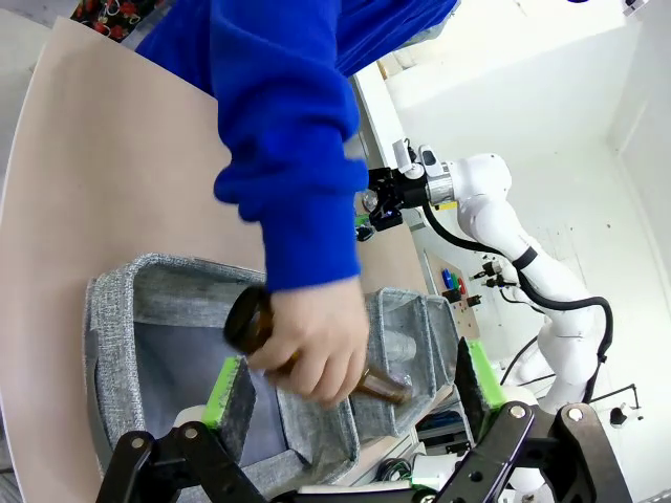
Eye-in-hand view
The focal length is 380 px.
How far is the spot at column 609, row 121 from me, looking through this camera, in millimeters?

2632

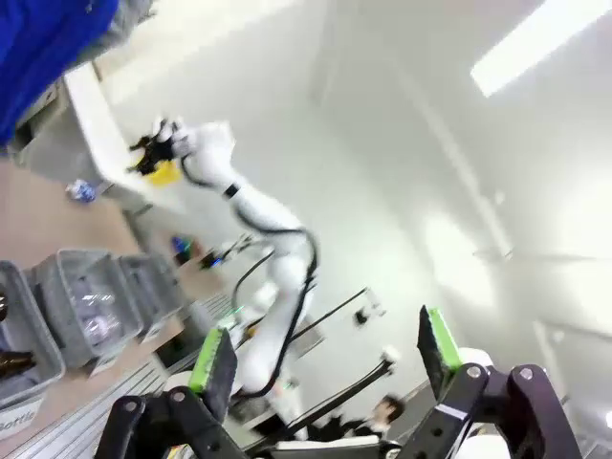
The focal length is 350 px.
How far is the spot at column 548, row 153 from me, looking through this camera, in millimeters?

1505

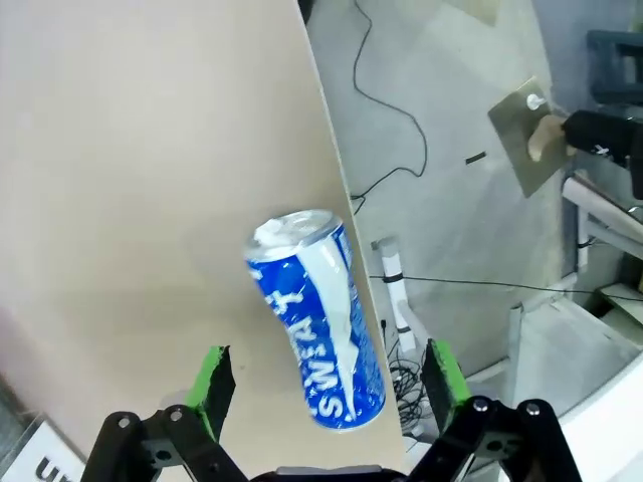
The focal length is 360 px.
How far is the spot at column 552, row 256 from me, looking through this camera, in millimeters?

1333

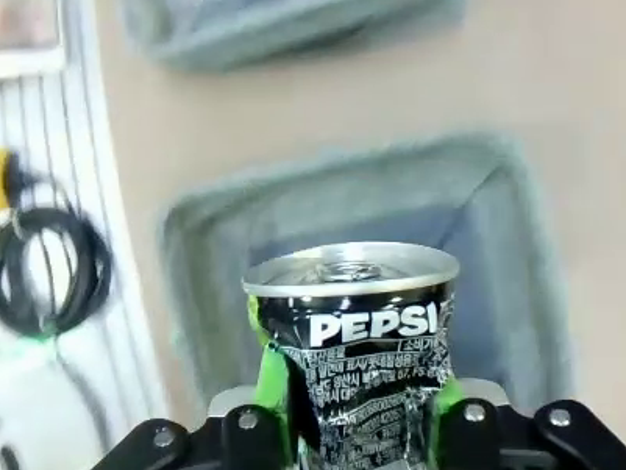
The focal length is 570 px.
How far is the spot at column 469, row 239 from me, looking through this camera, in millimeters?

373

